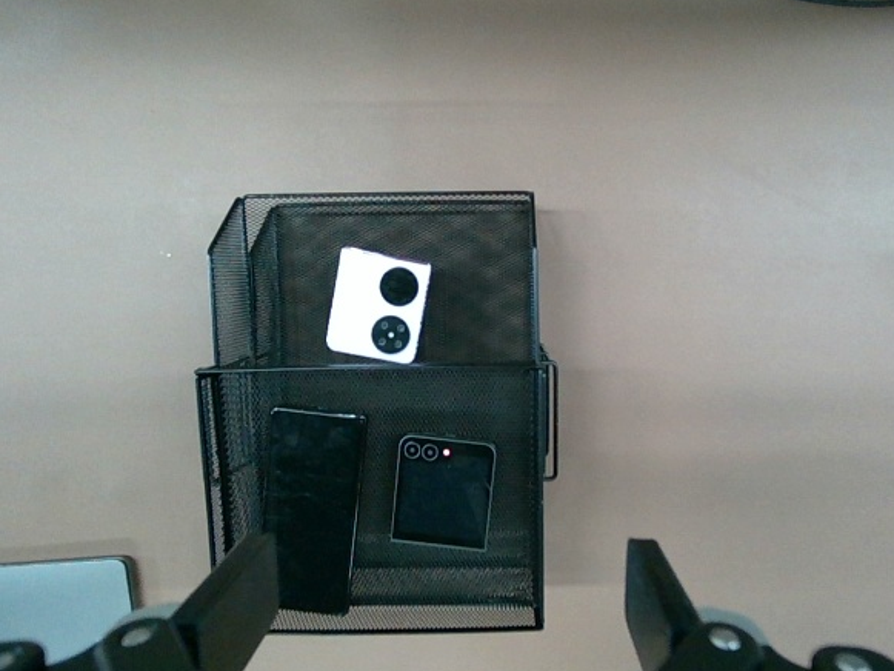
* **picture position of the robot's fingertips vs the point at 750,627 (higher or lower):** higher
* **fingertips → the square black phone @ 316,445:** 30.7 centimeters
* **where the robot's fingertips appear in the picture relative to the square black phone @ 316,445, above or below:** below
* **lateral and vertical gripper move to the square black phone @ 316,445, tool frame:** left 12.1 centimeters; down 5.4 centimeters
